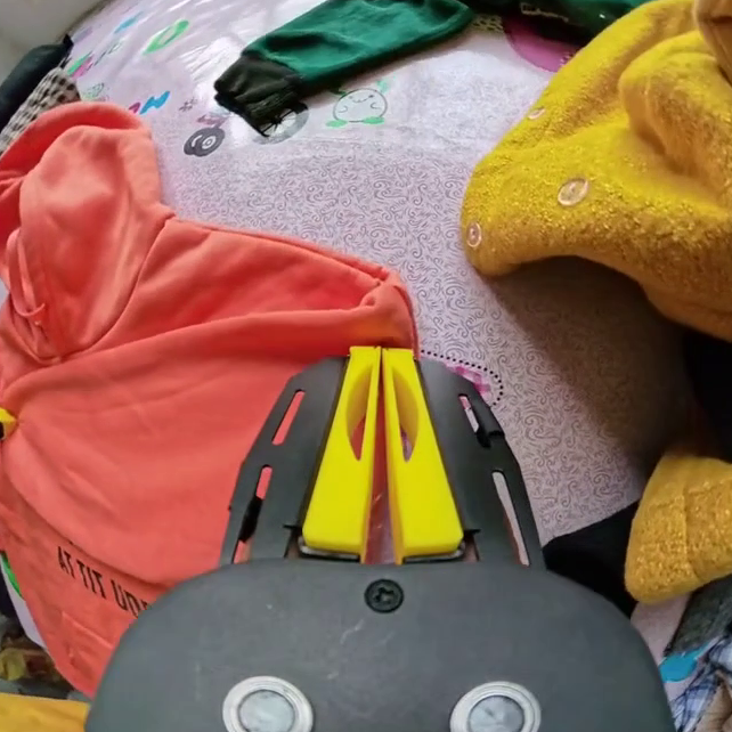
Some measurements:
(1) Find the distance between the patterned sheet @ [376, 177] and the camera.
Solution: 18.7 cm
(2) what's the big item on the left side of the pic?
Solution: It's a coral hoodie with dark lettering on it.
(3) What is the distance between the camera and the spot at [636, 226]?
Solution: 7.2 cm
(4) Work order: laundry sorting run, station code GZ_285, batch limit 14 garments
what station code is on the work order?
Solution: The station code is GZ_285.
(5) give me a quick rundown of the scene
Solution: A black gripper with yellow fingers is over a pale, patterned sheet with clothes spread around on it. There's a coral hoodie on the left, a fuzzy mustard garment with buttons on the right, and a green sleeve with a dark cuff at the top. More fabric is bunched up around the edges.
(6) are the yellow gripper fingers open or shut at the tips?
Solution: They're shut, or very nearly, at the tips.
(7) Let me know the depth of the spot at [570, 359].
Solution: 16.2 cm
